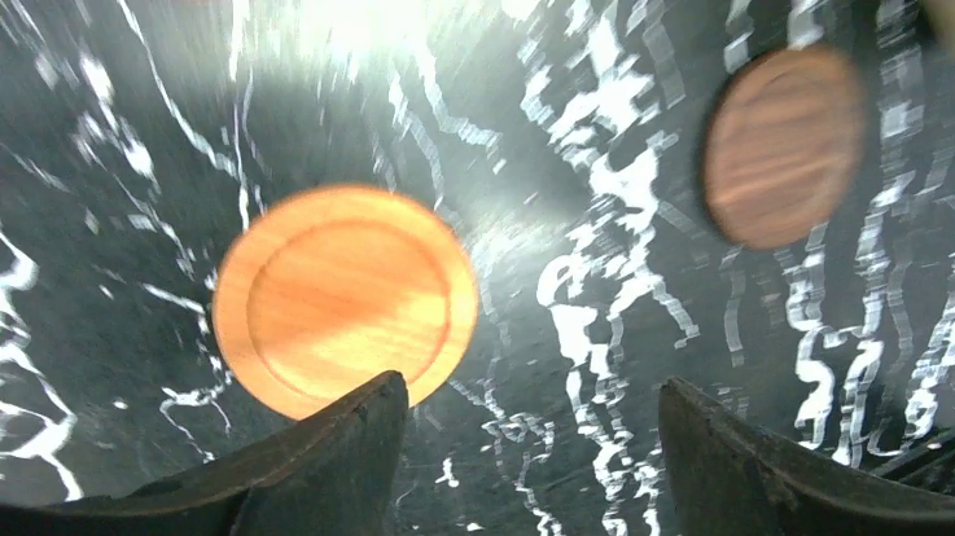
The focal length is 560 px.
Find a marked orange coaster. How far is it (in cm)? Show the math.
Location: (345, 297)
Edge pixels: (214, 315), (475, 282)
Size in pixels = sqrt((475 - 214)^2 + (315 - 282)^2) = 263 px
Real size ≈ 8.9 cm
Distance from the camera = focal length * real size / size in pixels = 560 * 8.9 / 263 = 19.0 cm
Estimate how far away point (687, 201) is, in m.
0.250
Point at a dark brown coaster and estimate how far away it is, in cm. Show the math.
Location: (784, 143)
Edge pixels: (775, 246), (790, 49)
Size in pixels = sqrt((790 - 775)^2 + (246 - 49)^2) = 198 px
Real size ≈ 8.7 cm
Distance from the camera = focal length * real size / size in pixels = 560 * 8.7 / 198 = 24.6 cm
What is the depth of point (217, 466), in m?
0.084
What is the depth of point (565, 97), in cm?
21.1
